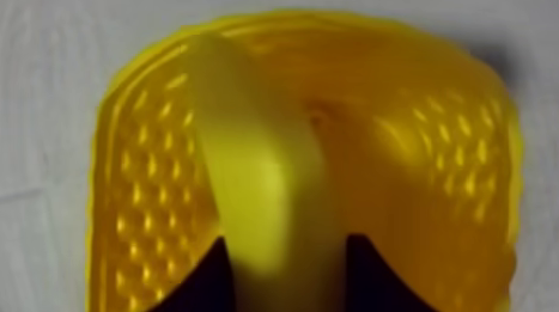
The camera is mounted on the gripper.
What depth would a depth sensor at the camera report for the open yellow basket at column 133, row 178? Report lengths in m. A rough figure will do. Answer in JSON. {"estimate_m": 0.21}
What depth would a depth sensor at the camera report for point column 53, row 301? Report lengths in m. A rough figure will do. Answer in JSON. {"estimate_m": 0.30}
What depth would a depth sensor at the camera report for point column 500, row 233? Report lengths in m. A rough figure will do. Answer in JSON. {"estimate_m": 0.18}
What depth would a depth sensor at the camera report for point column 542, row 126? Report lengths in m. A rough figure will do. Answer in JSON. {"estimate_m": 0.27}
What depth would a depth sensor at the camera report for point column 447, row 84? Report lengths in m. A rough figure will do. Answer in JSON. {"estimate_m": 0.20}
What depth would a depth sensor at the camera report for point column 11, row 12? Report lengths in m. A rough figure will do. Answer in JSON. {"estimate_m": 0.33}
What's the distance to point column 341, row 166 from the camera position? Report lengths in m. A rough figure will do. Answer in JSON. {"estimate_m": 0.28}
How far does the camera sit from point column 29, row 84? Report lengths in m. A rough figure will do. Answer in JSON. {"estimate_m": 0.32}
